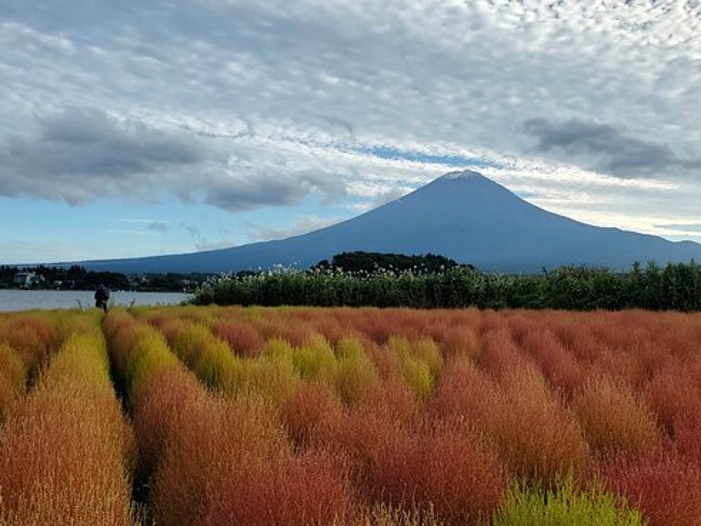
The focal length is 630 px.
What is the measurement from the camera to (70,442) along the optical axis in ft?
12.2

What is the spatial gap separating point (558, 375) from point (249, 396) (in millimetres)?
3721

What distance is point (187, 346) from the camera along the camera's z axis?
32.4ft

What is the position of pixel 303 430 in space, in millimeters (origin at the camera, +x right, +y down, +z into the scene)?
(-359, 1297, 4836)

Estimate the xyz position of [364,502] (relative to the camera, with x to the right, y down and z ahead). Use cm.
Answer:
(7, 120, 312)

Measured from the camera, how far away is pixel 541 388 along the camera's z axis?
531 centimetres

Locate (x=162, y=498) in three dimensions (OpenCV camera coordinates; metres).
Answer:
(-1.09, 1.36, 3.68)

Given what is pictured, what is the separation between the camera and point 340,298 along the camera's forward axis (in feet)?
81.0

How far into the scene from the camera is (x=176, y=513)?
3.59 meters

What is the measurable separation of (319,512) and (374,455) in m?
1.13

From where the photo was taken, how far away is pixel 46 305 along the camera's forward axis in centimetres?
2734

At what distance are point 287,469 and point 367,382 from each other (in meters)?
3.18

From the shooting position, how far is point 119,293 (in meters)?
40.1

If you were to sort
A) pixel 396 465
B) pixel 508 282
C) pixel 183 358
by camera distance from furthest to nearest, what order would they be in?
pixel 508 282 → pixel 183 358 → pixel 396 465

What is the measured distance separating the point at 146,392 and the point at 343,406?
2192mm

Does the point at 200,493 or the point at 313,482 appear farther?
the point at 200,493

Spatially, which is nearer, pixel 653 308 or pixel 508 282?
pixel 653 308

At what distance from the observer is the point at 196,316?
50.0 feet

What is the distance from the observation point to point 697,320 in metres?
12.3

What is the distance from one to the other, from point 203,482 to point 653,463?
2.72 meters

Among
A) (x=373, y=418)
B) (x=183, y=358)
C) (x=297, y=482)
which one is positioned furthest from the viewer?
(x=183, y=358)

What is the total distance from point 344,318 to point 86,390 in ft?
30.1

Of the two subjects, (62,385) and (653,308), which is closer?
(62,385)
